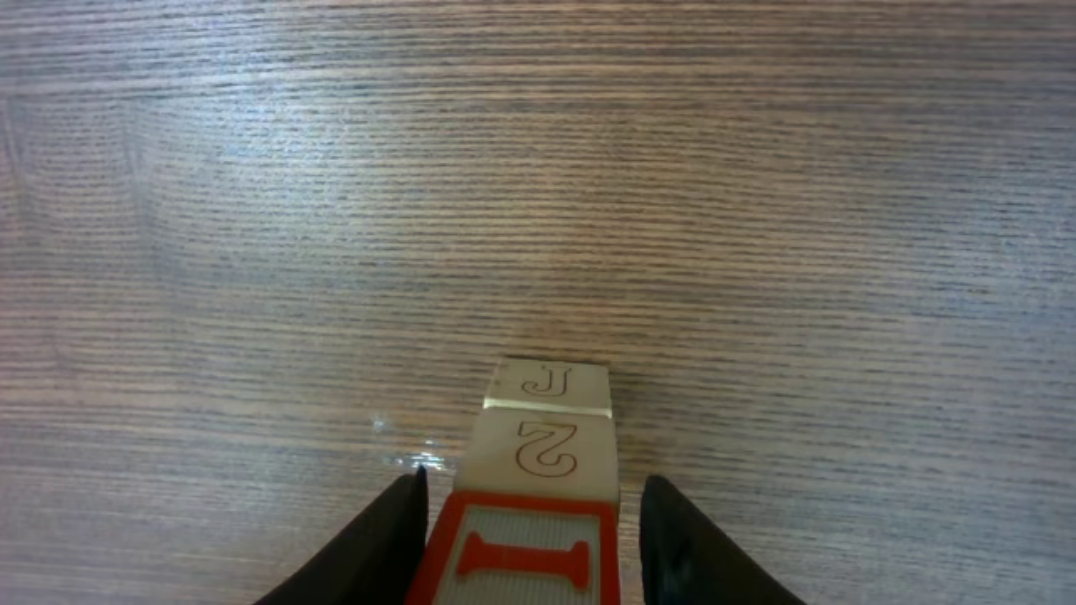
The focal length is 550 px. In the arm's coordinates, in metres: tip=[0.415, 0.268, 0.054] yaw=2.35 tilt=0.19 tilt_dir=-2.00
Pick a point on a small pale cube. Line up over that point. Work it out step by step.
Small pale cube: pixel (532, 385)
Going straight down, the gripper lands at: (531, 501)
Offset right in the picture ≈ -0.004 m
Offset up in the picture ≈ 0.004 m
Picture right, in the arm's axes = (cos(yaw), sin(yaw)) = (cos(2.35), sin(2.35)) = (-0.703, 0.711)
Picture up, in the arm's axes = (-sin(yaw), cos(yaw)) = (-0.711, -0.703)
Move = offset right × picture right + offset up × picture up = -0.004 × (-0.703, 0.711) + 0.004 × (-0.711, -0.703) = (0.000, -0.006) m
Target = tip + move = (0.415, 0.268) + (0.000, -0.006) = (0.415, 0.262) m
Length of the move = √(0.000² + (-0.006)²) = 0.006 m
Already lined up (within 0.02 m)? 0.006 < 0.02, so yes
